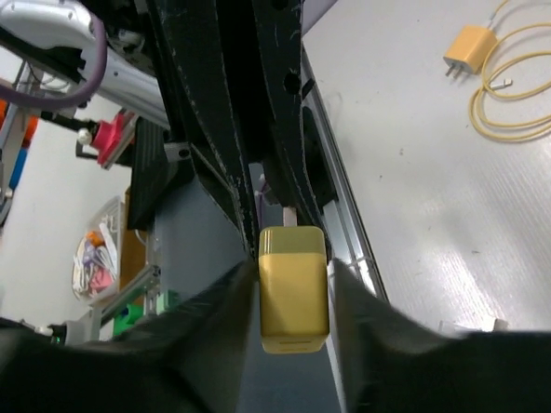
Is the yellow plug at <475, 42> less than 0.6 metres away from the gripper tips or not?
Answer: Yep
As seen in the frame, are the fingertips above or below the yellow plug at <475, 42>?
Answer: Below
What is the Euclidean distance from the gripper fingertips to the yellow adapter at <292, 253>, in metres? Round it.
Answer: 0.01 metres
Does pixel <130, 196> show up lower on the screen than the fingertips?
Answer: Nope
